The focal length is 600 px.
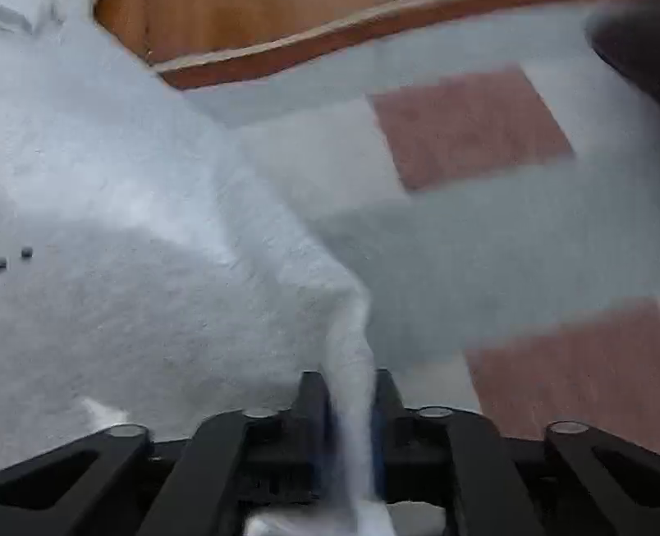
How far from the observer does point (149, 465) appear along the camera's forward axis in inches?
3.34

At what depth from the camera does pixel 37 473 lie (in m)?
0.076

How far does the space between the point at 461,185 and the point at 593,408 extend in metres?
0.090

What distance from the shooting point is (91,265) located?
160mm

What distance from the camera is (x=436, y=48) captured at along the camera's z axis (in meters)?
0.252

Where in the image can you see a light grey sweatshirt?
[20,189]

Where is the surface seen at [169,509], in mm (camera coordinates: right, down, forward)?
(-19, 29, 68)

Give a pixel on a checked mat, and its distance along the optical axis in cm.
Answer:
[471, 123], 22.7 cm

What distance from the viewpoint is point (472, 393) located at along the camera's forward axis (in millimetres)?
174

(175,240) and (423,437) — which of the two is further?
(175,240)

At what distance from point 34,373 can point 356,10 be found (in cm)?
21.8

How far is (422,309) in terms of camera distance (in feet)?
0.622

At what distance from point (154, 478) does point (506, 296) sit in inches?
5.24

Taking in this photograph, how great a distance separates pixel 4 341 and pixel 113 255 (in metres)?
0.041

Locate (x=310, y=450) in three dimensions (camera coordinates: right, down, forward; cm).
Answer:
(-0.3, 2.9, 9.6)

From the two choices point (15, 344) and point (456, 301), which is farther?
point (456, 301)

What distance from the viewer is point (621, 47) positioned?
0.616ft

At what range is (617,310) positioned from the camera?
179 millimetres

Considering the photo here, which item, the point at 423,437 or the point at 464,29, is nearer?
the point at 423,437
